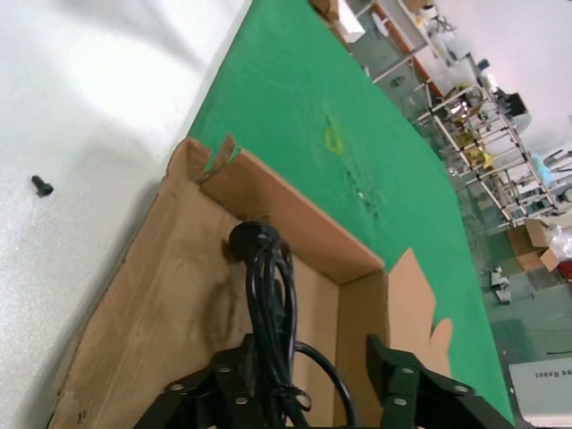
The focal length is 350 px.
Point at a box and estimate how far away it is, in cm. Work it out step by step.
Location: (529, 243)
Endpoints: (522, 225), (540, 267)
Size in the image = sqrt((540 - 522)^2 + (267 - 225)^2) = 46 px
Actual size ≈ 60.8 cm
Depth = focal length * actual size / size in the image = 350 * 60.8 / 46 = 462.6 cm
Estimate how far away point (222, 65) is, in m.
0.365
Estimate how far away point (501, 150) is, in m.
4.593
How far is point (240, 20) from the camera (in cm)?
43.9
